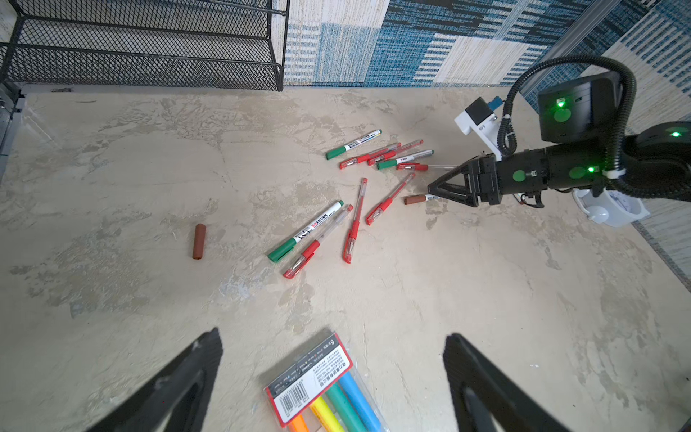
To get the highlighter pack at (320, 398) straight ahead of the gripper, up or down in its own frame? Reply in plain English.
In the gripper frame, pointing straight at the highlighter pack at (320, 398) requires the gripper to move down.
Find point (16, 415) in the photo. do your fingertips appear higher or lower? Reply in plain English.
The fingertips are higher in the photo.
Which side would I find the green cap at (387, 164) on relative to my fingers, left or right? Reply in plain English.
To line up with the green cap at (387, 164), the gripper must shift right.
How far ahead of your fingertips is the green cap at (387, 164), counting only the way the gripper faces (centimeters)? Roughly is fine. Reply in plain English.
Ignoring sideways offset, the green cap at (387, 164) is ahead of the fingertips along the gripper's axis by 37 cm.
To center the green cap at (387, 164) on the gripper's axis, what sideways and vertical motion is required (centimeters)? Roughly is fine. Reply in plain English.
The in-plane displacement from the gripper axis to the green cap at (387, 164) amounts to 11 cm to the right and 4 cm down.
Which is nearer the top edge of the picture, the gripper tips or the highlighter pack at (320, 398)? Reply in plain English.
The gripper tips are nearer the top of the picture than the highlighter pack at (320, 398).
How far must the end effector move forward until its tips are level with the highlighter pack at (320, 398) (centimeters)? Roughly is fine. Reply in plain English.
Only counting the approach direction, the highlighter pack at (320, 398) is forward of the fingertip plane by 9 cm.
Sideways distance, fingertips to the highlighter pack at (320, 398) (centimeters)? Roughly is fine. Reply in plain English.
Centering the tool tip on the highlighter pack at (320, 398) calls for a sideways translation of 1 cm to the left.
